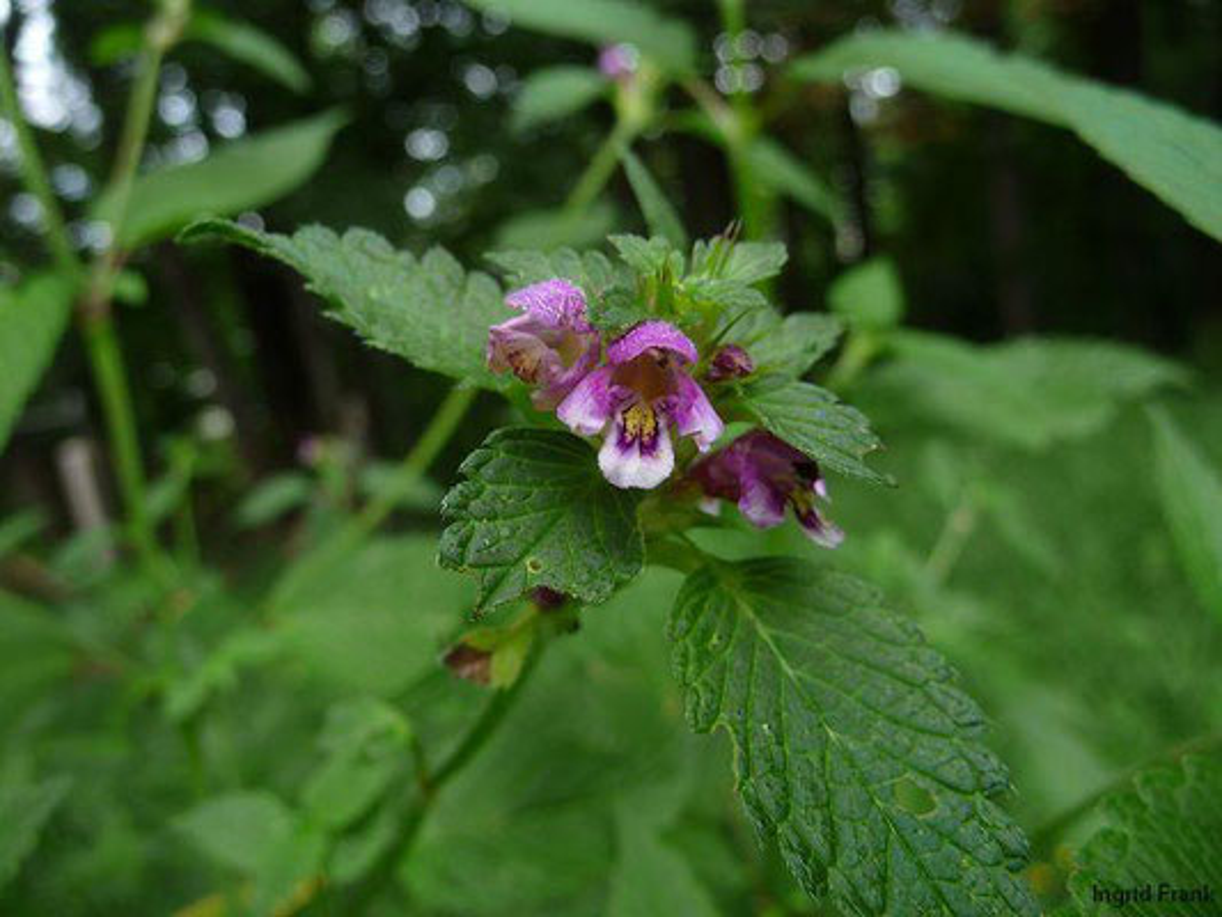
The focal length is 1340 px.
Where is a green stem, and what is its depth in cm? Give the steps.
Location: (120, 429)
Opposite edges: (97, 322), (150, 562)
Apparent size = sqrt((150 - 97)^2 + (562 - 322)^2) = 246 px
Physical size ≈ 4.3 cm
Depth = focal length * physical size / apparent size = 1340 * 4.3 / 246 = 23.4 cm
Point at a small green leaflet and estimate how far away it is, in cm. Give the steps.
Location: (388, 294)
Opposite edges: (196, 223), (505, 383)
Apparent size = sqrt((505 - 196)^2 + (383 - 223)^2) = 348 px
Physical size ≈ 3.6 cm
Depth = focal length * physical size / apparent size = 1340 * 3.6 / 348 = 13.9 cm
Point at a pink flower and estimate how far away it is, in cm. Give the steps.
Location: (643, 404)
Opposite edges: (620, 487), (666, 324)
Apparent size = sqrt((666 - 620)^2 + (487 - 324)^2) = 169 px
Physical size ≈ 1.6 cm
Depth = focal length * physical size / apparent size = 1340 * 1.6 / 169 = 12.7 cm
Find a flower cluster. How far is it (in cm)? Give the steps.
Location: (652, 406)
Opposite edges: (505, 301), (840, 535)
Apparent size = sqrt((840 - 505)^2 + (535 - 301)^2) = 409 px
Physical size ≈ 3.9 cm
Depth = focal length * physical size / apparent size = 1340 * 3.9 / 409 = 12.8 cm
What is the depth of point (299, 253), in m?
0.134
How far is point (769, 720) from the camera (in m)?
0.118
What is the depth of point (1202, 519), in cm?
16.2
